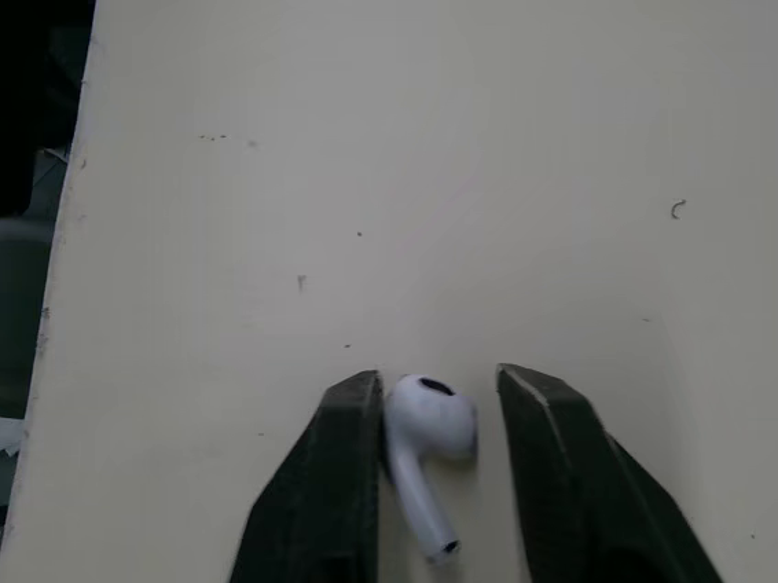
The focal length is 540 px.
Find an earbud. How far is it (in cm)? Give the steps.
Position in the image: (428, 418)
Edge pixels: (430, 378), (430, 560)
Apparent span = 560 - 378 = 182 px
True span: about 3.0 cm
Distance = focal length * true span / apparent span = 540 * 3.0 / 182 = 8.9 cm
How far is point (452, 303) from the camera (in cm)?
10.7
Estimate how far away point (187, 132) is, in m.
0.114
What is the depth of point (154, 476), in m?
0.100
